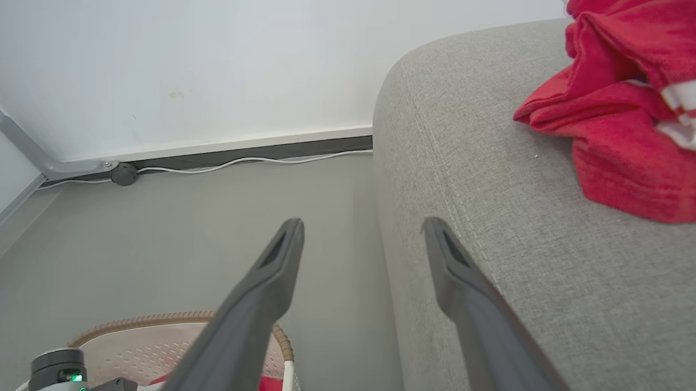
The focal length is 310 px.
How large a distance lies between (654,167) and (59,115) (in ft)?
3.35

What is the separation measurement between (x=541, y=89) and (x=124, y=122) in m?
0.86

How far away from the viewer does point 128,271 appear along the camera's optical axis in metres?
0.59

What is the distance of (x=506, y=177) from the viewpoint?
0.570ft

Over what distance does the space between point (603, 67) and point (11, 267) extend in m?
1.02

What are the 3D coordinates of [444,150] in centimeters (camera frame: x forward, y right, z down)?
(21.8, 6.9, -3.1)

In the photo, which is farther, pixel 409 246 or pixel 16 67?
pixel 16 67

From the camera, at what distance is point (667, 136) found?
116 mm

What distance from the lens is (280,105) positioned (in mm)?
707

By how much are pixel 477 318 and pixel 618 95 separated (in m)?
0.13

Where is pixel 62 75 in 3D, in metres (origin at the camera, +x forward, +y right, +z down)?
(0.649, -0.616, -0.260)

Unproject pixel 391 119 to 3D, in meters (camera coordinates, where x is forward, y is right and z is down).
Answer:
(0.318, 0.045, -0.078)

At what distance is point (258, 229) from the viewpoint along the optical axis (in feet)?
2.04

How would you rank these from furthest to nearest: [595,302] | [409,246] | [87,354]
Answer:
[87,354], [409,246], [595,302]

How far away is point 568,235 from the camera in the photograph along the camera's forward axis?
0.14m

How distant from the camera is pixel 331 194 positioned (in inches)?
26.09

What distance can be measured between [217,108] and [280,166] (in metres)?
0.19

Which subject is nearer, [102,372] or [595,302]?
[595,302]

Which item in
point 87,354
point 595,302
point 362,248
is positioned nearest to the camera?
point 595,302

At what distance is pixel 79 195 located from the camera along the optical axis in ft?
2.63

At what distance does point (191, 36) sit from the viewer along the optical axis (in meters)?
0.60

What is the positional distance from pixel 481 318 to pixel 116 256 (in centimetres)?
75.9

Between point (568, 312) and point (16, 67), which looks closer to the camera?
point (568, 312)
